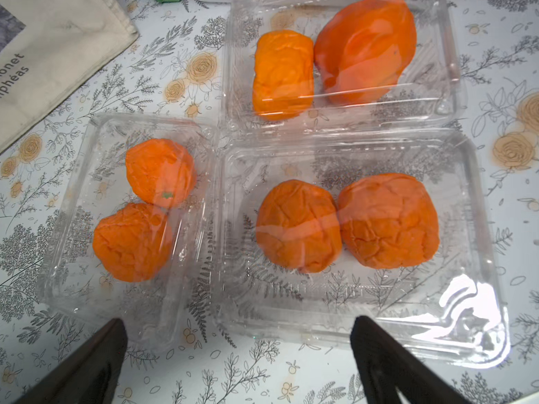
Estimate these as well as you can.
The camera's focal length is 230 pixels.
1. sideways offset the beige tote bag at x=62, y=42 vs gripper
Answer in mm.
209 to the left
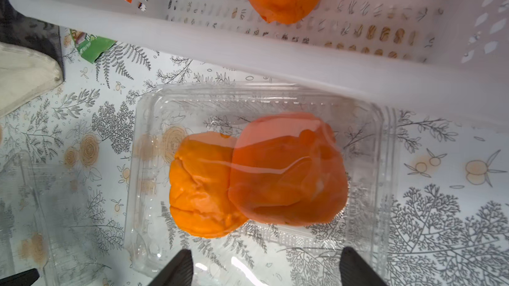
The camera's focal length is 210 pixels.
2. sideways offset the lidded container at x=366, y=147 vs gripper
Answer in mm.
79 to the right
